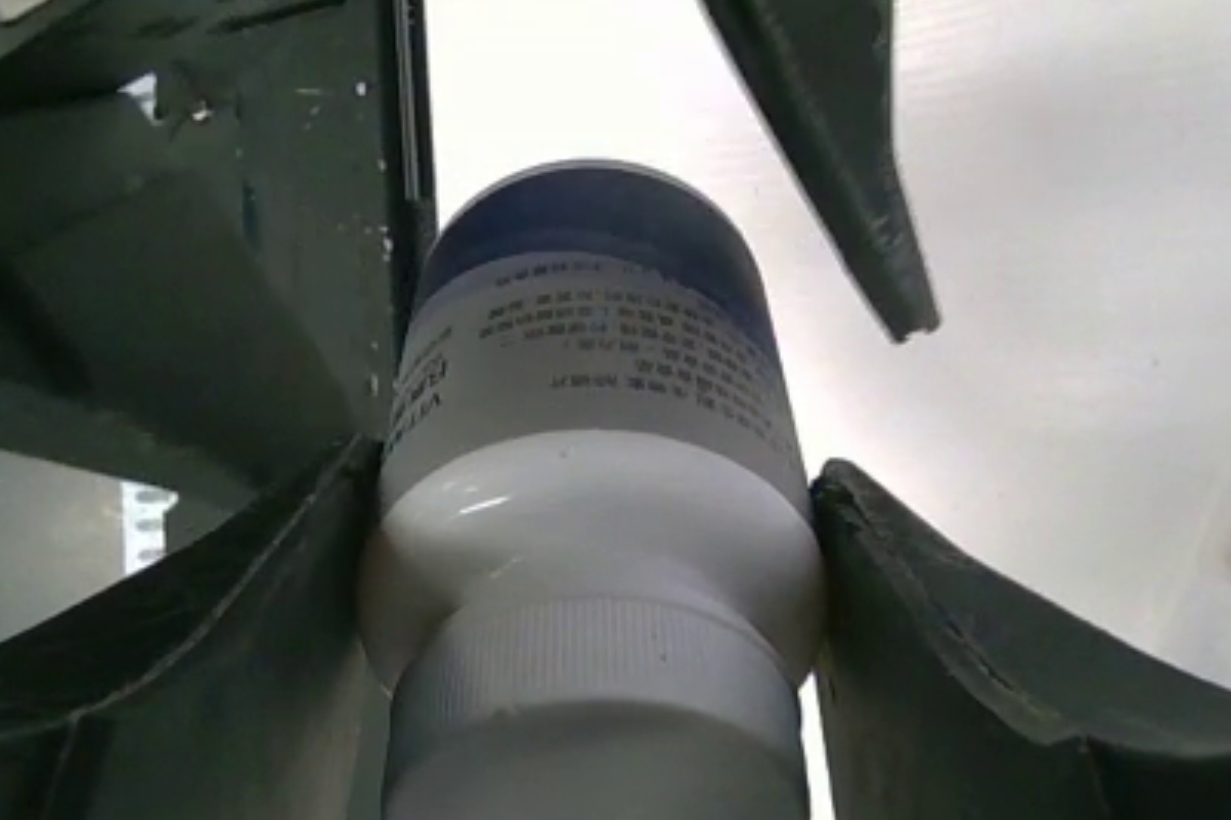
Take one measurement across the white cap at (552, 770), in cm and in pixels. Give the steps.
Real size ≈ 3.5 cm
Edge pixels: (388, 770), (802, 770)
Size in the image = 802 - 388 = 414 px
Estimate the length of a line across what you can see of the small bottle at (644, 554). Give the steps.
Real size ≈ 4.5 cm
Edge pixels: (366, 554), (818, 554)
Size in the image = 818 - 366 = 452 px
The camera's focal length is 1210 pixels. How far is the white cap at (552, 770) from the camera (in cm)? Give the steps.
Distance from the camera = focal length * real size / size in the image = 1210 * 3.5 / 414 = 10.2 cm
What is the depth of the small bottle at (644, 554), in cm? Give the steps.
Distance from the camera = focal length * real size / size in the image = 1210 * 4.5 / 452 = 12.0 cm
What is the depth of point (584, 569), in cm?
10.9
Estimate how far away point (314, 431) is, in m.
0.18
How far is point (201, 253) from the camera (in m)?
0.17
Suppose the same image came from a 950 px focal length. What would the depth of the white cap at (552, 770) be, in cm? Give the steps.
Distance from the camera = focal length * real size / size in the image = 950 * 3.5 / 414 = 8.0 cm
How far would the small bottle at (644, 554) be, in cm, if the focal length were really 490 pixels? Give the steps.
Distance from the camera = focal length * real size / size in the image = 490 * 4.5 / 452 = 4.9 cm
